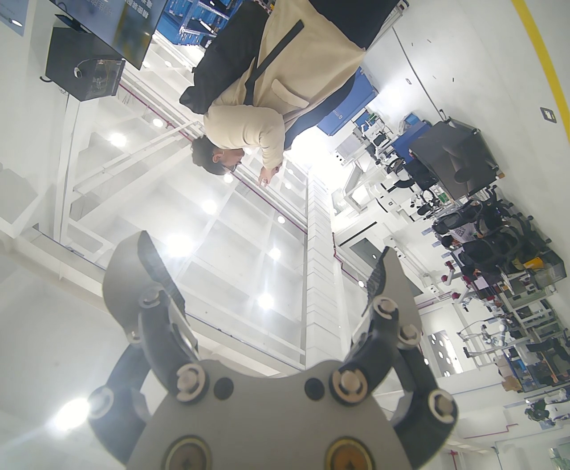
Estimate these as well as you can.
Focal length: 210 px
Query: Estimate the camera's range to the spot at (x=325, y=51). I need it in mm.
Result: 640 mm
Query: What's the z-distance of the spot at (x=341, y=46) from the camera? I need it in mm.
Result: 628 mm
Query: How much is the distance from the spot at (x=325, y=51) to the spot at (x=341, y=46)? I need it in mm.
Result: 50 mm
